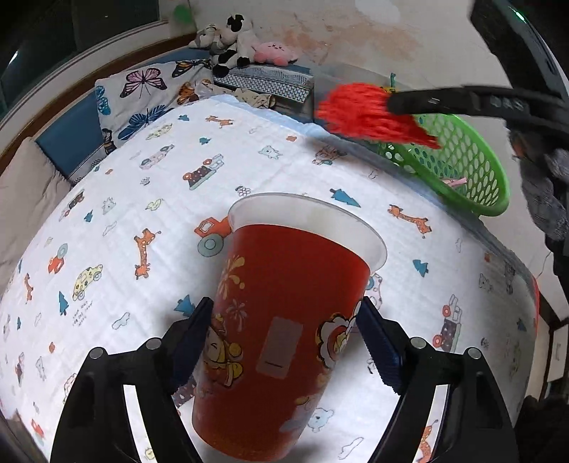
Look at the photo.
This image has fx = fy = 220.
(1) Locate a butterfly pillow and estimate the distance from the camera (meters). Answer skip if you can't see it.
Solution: (142, 95), 0.611 meters
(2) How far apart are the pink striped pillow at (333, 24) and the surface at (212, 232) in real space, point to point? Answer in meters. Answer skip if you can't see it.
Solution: skip
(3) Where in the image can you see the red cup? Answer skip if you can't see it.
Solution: (281, 331)
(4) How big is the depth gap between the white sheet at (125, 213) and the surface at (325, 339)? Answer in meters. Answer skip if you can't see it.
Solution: 0.107 meters.
